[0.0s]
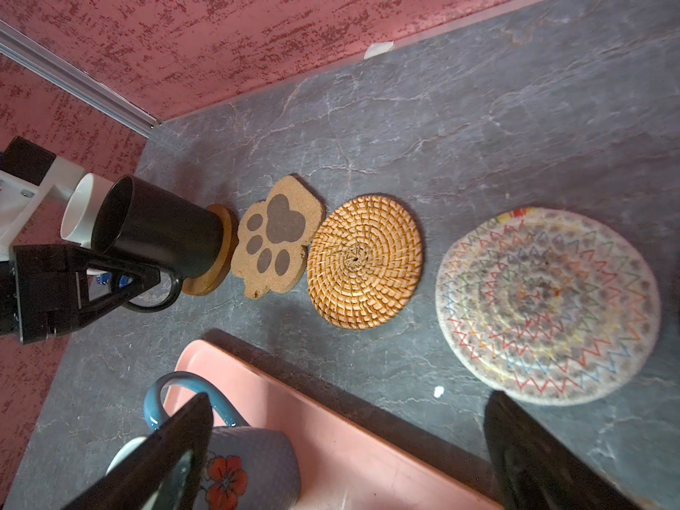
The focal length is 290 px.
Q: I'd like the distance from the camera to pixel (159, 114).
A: 623 millimetres.
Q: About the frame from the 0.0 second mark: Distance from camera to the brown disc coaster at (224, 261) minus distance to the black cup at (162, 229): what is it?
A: 44 millimetres.
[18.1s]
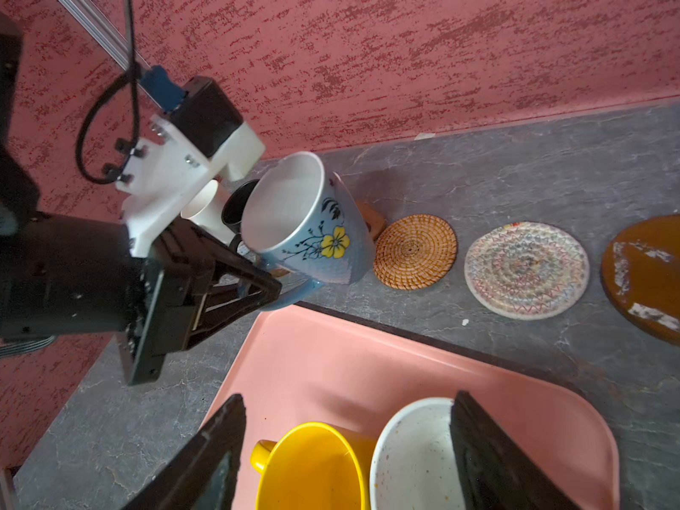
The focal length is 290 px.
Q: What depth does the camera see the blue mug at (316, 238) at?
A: 196 millimetres.
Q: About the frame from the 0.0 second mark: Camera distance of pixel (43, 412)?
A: 513 millimetres.
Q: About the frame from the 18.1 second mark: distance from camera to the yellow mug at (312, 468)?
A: 236 millimetres.
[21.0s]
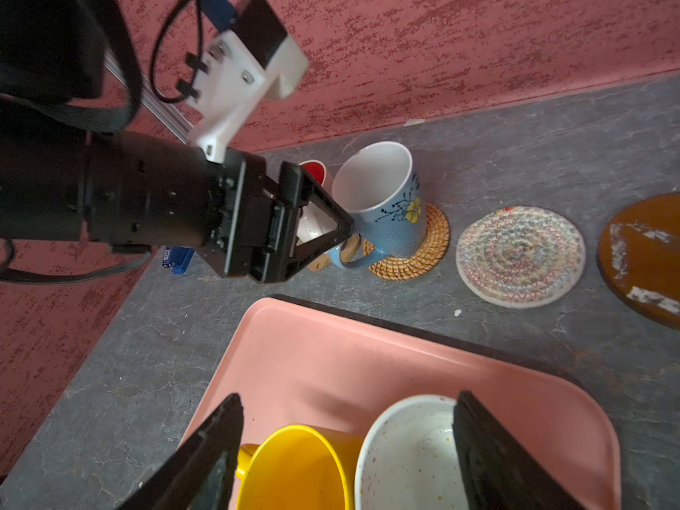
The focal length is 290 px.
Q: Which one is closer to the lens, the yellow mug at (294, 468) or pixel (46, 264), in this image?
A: The yellow mug at (294, 468).
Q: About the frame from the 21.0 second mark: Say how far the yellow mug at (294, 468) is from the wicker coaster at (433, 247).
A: 234 millimetres.
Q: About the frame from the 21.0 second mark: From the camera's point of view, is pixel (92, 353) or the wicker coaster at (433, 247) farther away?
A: Pixel (92, 353).
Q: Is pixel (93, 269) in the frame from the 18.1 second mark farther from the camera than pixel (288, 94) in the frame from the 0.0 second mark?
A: No.
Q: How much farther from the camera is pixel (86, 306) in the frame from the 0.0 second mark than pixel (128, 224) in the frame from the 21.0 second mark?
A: 102 millimetres.
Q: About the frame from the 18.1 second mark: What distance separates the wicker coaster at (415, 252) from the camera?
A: 357 millimetres.
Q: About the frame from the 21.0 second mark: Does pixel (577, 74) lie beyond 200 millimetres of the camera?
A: Yes.
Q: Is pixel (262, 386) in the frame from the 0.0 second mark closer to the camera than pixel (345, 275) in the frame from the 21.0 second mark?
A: Yes.
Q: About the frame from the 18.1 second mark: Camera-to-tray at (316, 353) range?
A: 351 millimetres.
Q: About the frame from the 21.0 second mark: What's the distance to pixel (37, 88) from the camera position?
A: 104 millimetres.
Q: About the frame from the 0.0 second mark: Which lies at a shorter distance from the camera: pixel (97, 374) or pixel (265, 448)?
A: Pixel (265, 448).
